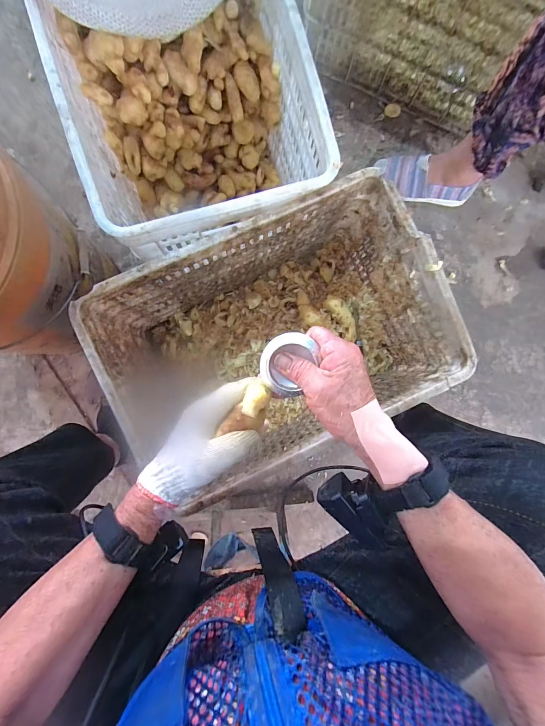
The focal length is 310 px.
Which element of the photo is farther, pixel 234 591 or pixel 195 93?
pixel 195 93

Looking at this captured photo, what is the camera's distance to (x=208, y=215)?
447mm

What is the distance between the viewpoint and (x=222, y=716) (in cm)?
20.1

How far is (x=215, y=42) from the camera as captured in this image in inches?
21.56

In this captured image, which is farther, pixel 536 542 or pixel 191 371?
pixel 191 371

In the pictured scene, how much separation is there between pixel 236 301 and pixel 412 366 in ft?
1.305

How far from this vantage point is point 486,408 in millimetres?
760

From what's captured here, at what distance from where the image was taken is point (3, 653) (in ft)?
0.755

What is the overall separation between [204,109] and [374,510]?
2.411ft

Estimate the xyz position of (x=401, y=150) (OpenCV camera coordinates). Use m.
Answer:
(0.313, -0.515, 0.749)

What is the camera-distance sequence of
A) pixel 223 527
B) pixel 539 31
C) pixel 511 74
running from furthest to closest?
pixel 223 527 > pixel 511 74 > pixel 539 31

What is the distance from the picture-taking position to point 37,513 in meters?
0.312

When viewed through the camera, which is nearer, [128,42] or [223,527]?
[128,42]

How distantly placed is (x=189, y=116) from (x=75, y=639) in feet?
2.581

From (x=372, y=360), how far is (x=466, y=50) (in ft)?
2.101

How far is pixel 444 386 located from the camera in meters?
0.461

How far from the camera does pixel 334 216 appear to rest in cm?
56.3

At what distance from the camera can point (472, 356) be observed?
1.539 feet

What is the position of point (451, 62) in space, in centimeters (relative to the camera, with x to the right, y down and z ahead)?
(37.2, -62.6, 64.4)

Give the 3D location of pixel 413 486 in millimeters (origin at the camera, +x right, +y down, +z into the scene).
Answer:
(116, 101, 254)

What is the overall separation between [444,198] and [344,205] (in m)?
0.368

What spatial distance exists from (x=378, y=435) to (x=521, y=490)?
145 mm

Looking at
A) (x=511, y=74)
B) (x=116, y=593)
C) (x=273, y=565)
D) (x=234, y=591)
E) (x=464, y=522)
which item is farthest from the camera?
(x=511, y=74)
